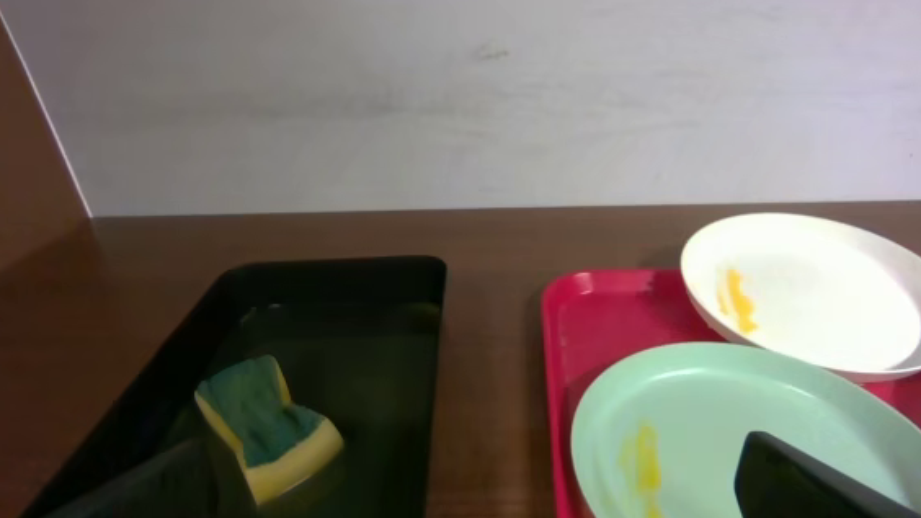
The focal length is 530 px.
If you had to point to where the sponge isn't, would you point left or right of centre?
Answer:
right
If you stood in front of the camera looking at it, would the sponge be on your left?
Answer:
no
